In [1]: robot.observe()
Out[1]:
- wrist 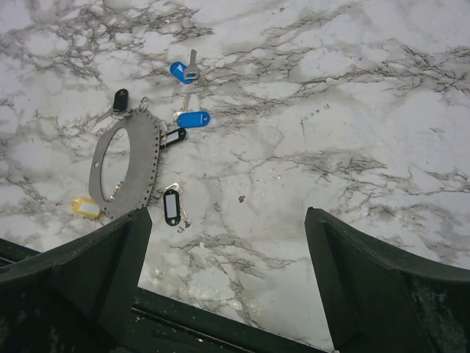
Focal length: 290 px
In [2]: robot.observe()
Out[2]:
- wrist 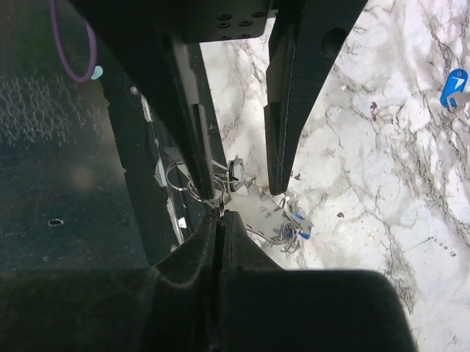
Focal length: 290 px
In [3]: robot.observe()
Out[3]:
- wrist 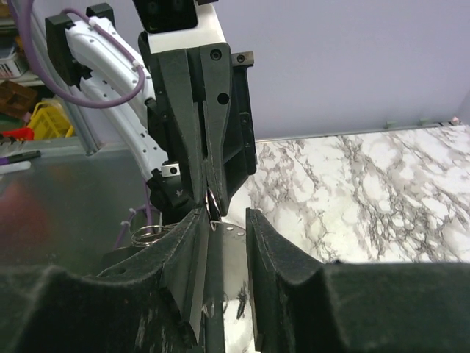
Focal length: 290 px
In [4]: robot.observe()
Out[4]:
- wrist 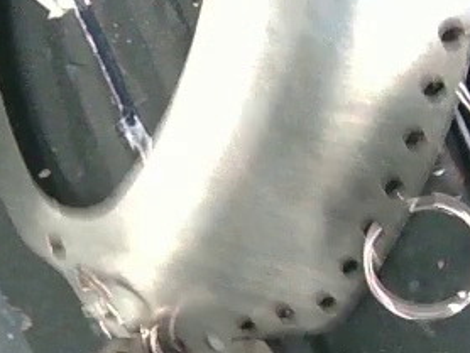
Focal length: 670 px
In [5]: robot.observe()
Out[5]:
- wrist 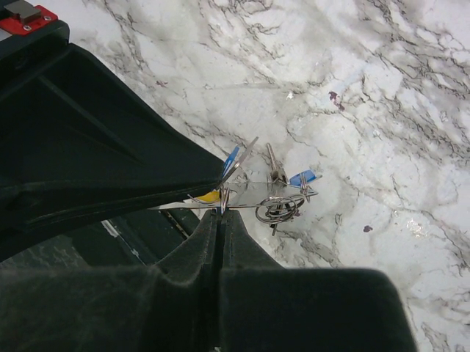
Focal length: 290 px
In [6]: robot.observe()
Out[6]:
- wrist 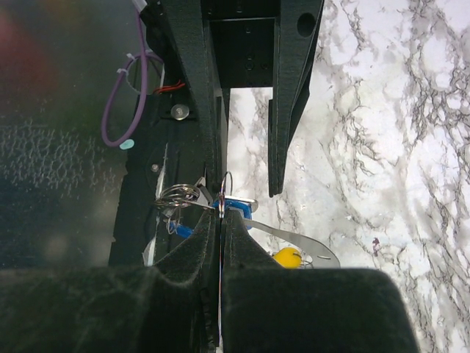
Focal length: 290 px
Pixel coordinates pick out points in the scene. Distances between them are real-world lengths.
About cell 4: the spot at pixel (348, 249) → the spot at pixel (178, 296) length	4 centimeters
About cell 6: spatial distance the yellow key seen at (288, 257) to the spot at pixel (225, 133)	26 centimeters
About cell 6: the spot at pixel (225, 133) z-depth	17 centimeters
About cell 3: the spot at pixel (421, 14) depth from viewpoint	64 centimeters
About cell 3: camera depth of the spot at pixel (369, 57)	70 centimeters
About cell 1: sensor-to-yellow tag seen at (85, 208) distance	42 centimeters
